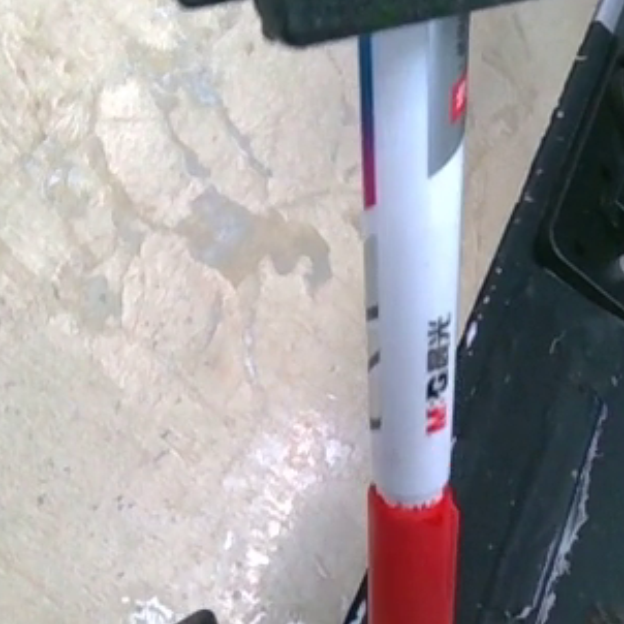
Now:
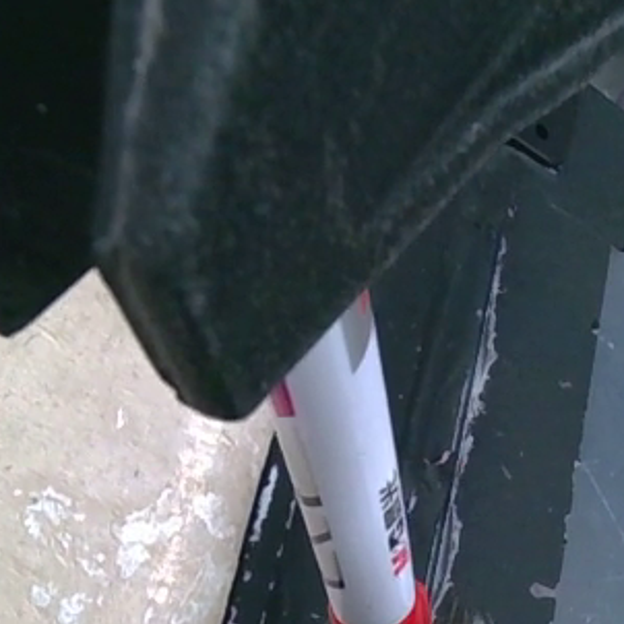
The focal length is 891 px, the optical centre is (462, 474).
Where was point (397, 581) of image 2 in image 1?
moved
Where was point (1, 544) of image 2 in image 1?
out of view
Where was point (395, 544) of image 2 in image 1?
moved
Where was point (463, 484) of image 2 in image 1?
out of view
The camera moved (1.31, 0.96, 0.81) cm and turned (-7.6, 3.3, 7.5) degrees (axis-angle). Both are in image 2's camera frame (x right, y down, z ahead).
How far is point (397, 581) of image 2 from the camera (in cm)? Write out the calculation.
Match in image 1: it moved, so can't triangulate
Estimated depth ≈ 9.3 cm
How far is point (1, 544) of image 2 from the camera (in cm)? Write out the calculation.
Match in image 1: out of view, so can't triangulate
Estimated depth ≈ 21.6 cm
